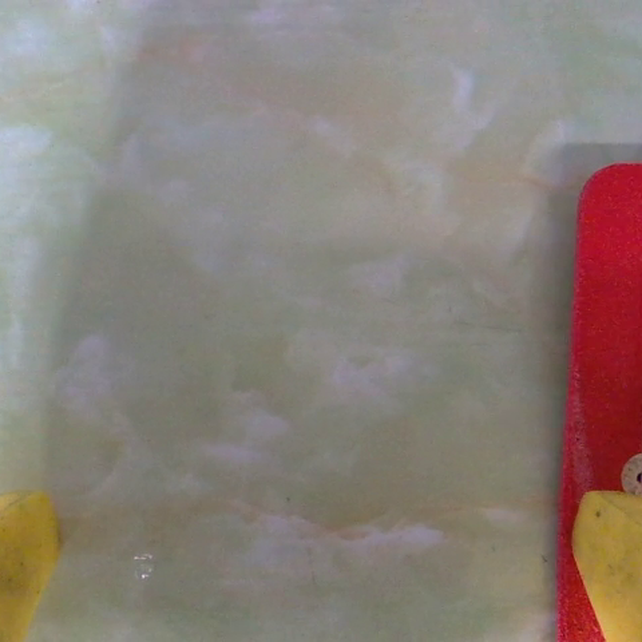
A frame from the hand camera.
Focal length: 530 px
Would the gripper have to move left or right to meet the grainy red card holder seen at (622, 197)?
right
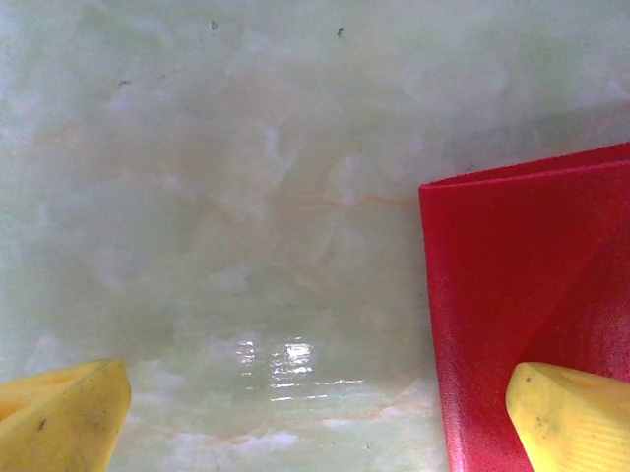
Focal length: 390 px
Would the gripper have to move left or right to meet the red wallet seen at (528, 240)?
right
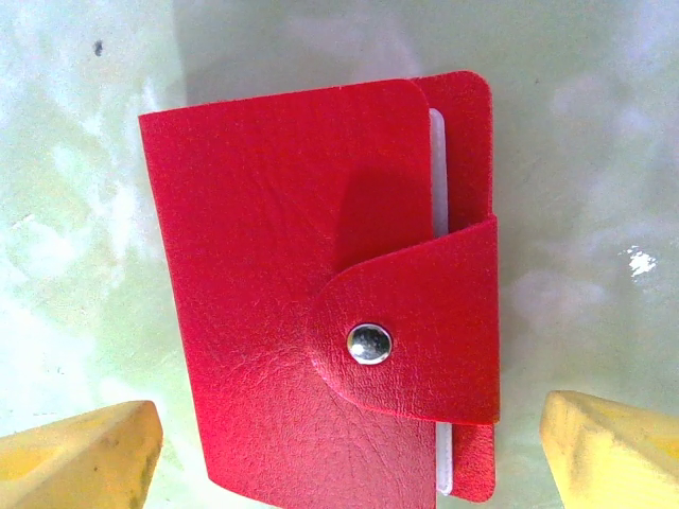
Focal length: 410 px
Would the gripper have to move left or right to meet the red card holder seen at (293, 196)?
left
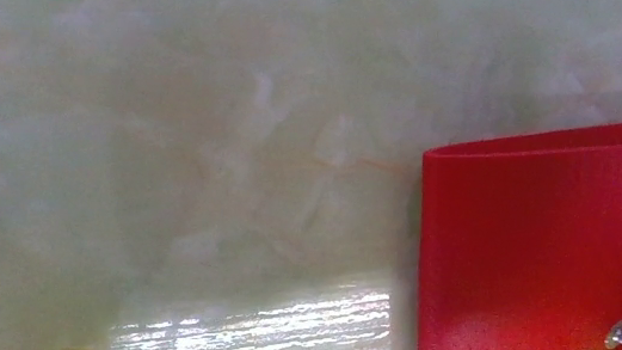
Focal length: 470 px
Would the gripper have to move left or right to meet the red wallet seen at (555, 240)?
right
